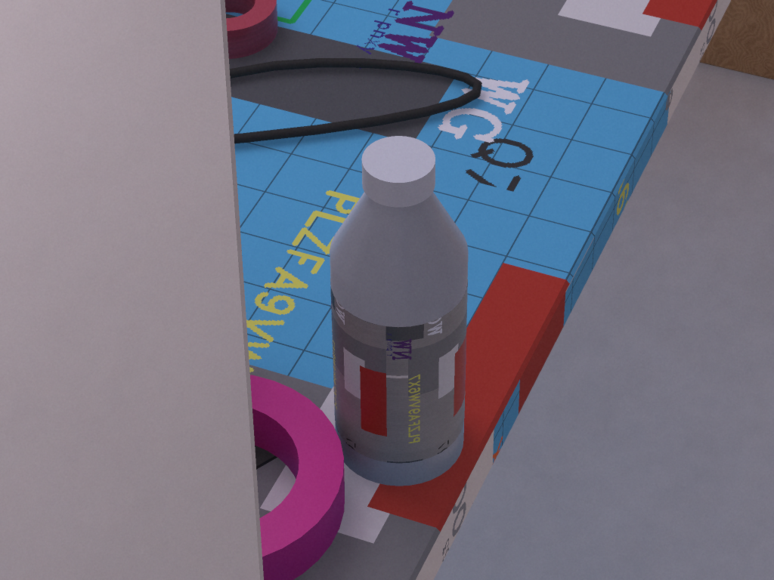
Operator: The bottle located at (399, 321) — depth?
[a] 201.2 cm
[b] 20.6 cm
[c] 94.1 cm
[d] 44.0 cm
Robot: [c] 94.1 cm
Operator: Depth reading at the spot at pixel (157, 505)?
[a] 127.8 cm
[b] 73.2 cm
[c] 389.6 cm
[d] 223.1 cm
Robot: [b] 73.2 cm
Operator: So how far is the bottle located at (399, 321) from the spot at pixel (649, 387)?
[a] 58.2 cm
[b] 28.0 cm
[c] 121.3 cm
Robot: [c] 121.3 cm
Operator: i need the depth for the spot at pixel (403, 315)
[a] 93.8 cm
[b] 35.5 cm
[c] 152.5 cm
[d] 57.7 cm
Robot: [a] 93.8 cm
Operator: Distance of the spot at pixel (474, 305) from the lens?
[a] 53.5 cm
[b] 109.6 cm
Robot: [b] 109.6 cm
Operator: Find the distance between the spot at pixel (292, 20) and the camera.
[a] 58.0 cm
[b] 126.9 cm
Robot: [b] 126.9 cm
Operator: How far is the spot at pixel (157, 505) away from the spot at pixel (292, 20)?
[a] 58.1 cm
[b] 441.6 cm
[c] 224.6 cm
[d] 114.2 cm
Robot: [a] 58.1 cm
